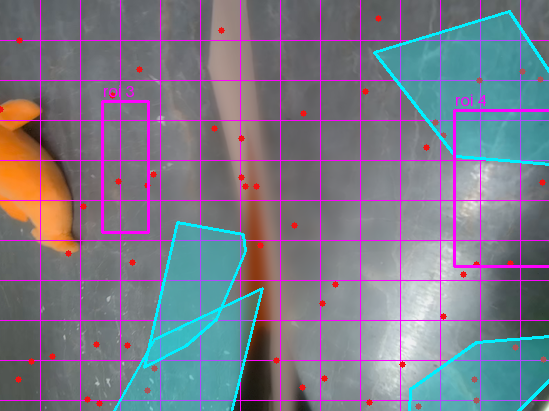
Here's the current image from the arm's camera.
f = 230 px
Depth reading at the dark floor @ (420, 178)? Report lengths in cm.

14.8 cm

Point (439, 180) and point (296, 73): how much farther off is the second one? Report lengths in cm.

2.3 cm

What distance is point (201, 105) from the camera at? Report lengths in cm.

19.9 cm

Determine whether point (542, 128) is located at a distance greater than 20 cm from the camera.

no

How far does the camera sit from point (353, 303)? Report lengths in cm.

17.4 cm

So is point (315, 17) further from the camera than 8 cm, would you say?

yes

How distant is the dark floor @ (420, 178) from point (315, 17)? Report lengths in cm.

12.3 cm

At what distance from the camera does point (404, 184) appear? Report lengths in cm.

15.1 cm

